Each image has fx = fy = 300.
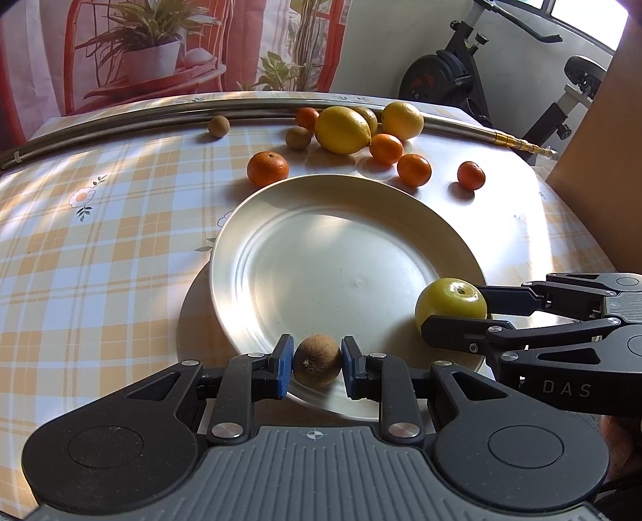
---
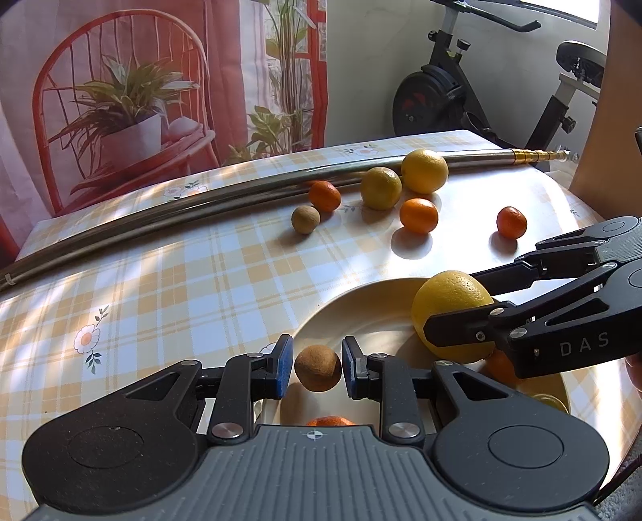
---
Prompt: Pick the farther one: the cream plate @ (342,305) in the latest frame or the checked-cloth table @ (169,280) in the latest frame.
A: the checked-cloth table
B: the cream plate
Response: A

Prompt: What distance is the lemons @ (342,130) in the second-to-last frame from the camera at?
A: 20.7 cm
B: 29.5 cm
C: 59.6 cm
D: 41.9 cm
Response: B

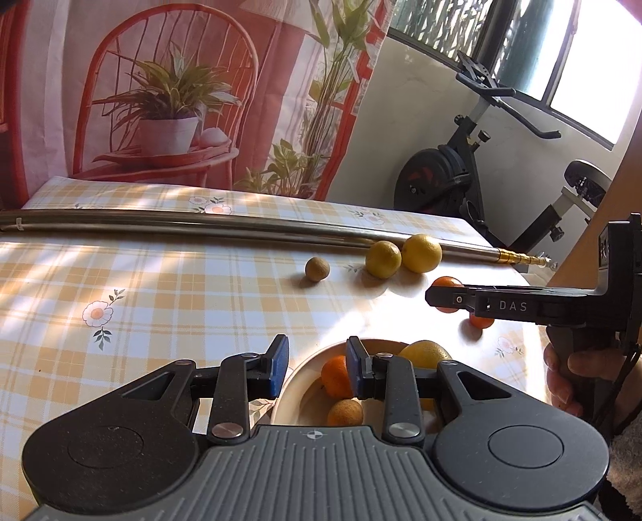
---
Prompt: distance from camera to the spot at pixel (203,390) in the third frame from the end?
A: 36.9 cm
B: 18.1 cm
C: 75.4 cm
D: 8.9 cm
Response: D

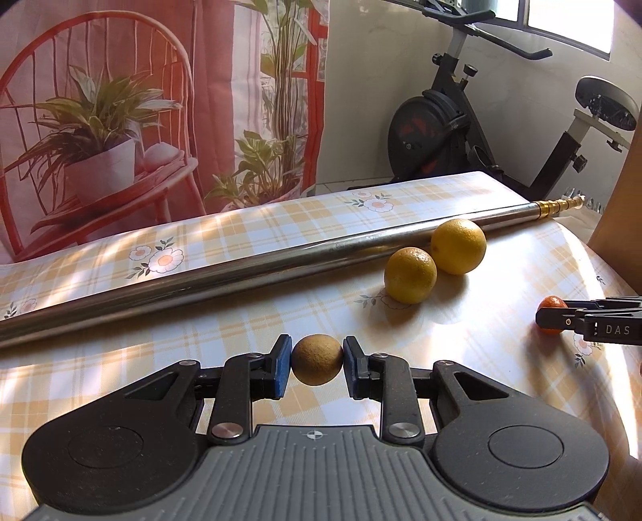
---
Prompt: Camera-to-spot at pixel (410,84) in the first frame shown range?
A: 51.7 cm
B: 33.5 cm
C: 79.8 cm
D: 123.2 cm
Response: D

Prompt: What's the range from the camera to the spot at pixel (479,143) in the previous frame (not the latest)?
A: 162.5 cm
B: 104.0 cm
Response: B

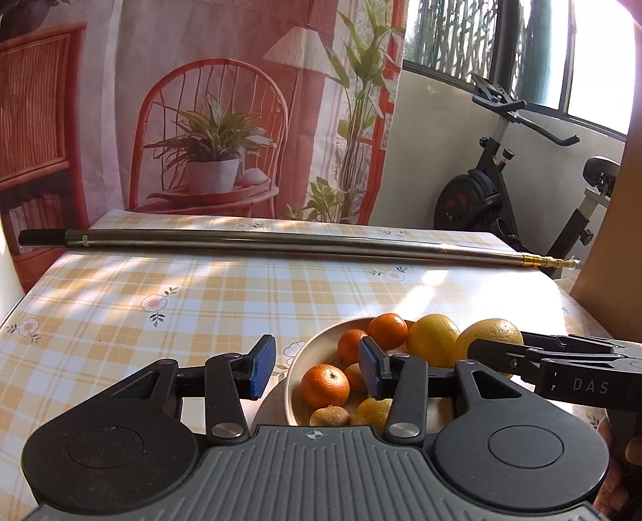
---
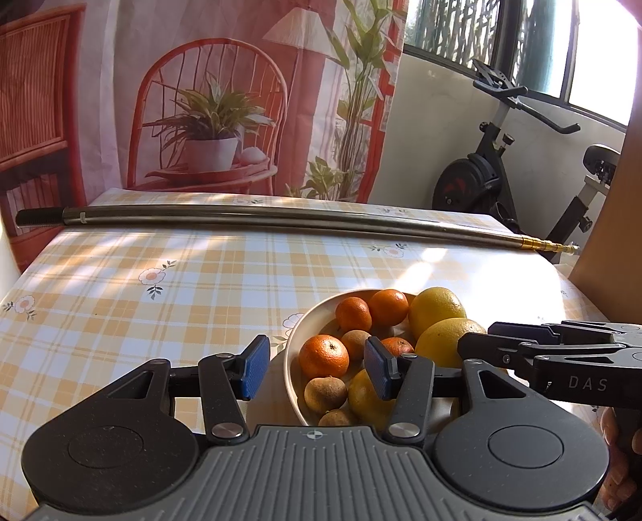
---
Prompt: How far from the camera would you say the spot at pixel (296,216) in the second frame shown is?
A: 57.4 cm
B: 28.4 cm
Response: B

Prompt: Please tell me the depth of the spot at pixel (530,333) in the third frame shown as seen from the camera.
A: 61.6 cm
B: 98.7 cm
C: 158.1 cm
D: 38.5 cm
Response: D

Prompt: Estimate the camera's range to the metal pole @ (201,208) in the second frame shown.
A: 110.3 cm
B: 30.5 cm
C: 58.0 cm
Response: B

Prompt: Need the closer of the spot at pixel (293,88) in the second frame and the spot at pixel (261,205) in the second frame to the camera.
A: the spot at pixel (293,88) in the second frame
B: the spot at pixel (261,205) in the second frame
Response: B

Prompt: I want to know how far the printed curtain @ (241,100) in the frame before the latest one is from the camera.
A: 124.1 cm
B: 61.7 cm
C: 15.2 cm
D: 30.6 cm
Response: B

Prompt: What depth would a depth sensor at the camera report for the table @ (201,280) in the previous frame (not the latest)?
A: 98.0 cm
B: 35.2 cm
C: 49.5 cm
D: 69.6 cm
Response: B

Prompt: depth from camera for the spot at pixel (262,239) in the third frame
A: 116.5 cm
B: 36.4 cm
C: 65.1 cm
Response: B

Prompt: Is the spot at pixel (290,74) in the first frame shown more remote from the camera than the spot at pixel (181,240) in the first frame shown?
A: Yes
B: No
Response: A

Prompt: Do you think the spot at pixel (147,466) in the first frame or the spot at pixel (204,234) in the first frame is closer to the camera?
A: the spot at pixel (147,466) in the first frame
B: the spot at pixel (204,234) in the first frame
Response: A

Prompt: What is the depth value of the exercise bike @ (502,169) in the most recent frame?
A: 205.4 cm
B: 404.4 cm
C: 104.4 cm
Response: C

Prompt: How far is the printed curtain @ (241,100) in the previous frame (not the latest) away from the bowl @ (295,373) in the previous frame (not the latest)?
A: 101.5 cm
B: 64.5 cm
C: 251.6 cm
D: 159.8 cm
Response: B

